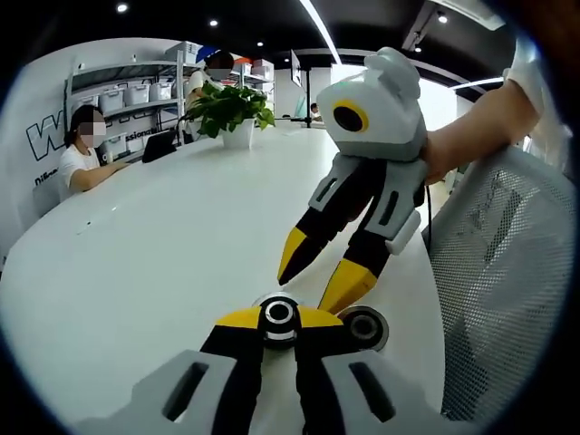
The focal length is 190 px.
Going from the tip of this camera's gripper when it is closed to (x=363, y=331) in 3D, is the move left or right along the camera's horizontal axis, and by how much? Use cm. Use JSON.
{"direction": "right", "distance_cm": 5.0}

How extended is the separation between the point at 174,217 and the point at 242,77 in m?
3.742

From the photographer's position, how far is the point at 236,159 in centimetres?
57.4

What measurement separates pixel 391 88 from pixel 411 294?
0.177 m

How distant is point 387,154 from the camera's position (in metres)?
0.121

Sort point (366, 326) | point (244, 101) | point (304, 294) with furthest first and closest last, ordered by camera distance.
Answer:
1. point (244, 101)
2. point (304, 294)
3. point (366, 326)

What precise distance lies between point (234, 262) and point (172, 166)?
1.852 feet

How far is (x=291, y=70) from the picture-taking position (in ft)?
4.918

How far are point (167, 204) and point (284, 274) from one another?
0.918ft

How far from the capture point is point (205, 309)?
0.463ft

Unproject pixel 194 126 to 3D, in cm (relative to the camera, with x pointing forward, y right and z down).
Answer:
(116.3, -67.1, -69.2)

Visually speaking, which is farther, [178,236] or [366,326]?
[178,236]

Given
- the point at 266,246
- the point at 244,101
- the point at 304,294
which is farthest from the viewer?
the point at 244,101

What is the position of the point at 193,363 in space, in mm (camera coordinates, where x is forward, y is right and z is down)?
(48, -33, 51)

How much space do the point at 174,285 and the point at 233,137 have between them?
70.9 cm

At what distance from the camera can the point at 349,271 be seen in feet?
0.383

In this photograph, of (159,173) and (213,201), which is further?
(159,173)

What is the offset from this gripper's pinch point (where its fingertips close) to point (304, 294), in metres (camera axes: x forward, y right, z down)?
(0.044, 0.012, 0.006)

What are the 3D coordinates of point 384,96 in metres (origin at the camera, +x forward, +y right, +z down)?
(0.084, 0.058, -0.074)

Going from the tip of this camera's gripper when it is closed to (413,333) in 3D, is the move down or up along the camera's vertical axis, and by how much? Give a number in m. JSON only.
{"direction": "down", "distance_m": 0.036}

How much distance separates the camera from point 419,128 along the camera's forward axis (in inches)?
3.83

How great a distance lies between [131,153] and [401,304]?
242.8cm

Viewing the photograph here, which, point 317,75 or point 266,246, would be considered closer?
point 266,246

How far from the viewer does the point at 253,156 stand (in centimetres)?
61.0

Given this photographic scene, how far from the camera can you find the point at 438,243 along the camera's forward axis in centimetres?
19.9

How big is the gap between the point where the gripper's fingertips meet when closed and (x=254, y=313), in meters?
0.028

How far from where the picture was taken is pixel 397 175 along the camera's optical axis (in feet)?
0.391
